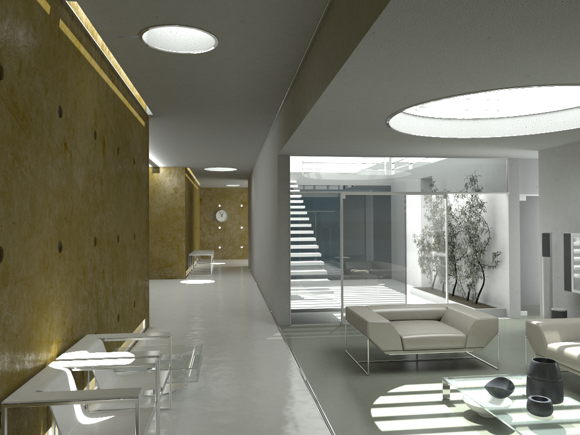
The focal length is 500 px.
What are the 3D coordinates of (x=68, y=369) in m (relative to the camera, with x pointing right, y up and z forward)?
(-1.46, -1.00, 3.31)

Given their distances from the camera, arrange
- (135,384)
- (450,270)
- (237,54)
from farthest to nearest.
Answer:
(450,270) > (237,54) > (135,384)

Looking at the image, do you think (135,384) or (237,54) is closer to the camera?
(135,384)

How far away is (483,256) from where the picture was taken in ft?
29.1

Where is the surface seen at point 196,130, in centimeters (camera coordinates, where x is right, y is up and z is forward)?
(-169, 157, 906)

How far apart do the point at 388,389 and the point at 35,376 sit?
3148 millimetres

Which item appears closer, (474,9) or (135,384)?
(474,9)

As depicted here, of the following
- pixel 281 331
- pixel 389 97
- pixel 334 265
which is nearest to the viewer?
pixel 389 97

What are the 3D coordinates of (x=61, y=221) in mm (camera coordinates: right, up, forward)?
(-1705, -27, 3747)

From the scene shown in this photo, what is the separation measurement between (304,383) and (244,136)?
5.73 meters

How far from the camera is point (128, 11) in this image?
3.99 metres

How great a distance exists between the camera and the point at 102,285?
16.3ft

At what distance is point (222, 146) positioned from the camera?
11006mm

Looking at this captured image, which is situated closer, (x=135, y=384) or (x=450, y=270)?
(x=135, y=384)

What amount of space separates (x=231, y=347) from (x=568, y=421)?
406 cm

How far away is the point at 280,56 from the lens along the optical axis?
5089 mm

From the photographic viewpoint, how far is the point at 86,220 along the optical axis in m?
4.43

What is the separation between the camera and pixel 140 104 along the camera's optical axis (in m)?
7.03

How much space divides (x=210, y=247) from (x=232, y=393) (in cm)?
1824

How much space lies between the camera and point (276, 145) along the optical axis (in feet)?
26.6

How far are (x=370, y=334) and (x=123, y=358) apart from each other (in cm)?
267

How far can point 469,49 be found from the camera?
10.4 ft

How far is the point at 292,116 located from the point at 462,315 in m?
3.08
